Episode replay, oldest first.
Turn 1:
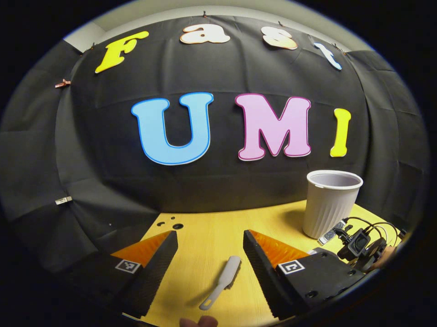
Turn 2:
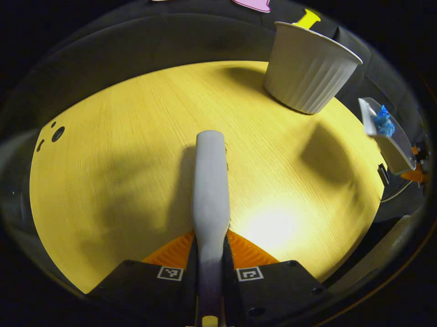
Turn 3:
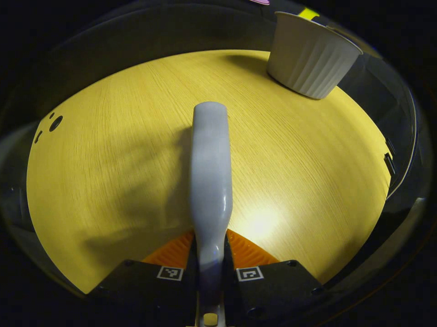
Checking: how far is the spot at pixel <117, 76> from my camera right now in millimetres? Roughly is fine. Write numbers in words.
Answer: Two hundred forty-six millimetres.
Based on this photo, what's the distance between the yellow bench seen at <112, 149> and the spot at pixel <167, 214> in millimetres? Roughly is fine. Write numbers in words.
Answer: One hundred thirty-one millimetres.
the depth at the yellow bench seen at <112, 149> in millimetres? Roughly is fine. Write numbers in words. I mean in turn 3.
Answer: One hundred sixty-six millimetres.
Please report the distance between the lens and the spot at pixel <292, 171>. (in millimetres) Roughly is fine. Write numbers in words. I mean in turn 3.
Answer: One hundred seventy-four millimetres.
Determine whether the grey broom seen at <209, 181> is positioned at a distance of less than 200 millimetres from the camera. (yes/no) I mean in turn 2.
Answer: Yes.
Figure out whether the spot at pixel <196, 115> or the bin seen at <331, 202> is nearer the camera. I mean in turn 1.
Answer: The bin seen at <331, 202>.
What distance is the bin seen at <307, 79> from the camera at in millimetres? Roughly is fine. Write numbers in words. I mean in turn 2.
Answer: One hundred ninety-four millimetres.
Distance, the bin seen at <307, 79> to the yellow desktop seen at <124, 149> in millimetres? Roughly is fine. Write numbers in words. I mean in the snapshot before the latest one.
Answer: Three hundred fifty-seven millimetres.
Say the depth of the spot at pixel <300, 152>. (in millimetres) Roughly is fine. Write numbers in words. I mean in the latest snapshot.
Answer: One hundred eighty-seven millimetres.
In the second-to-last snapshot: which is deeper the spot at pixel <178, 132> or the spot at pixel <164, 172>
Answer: The spot at pixel <178, 132>.
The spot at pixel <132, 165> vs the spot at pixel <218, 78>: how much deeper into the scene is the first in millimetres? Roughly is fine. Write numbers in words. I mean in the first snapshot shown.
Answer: Eighty-seven millimetres.
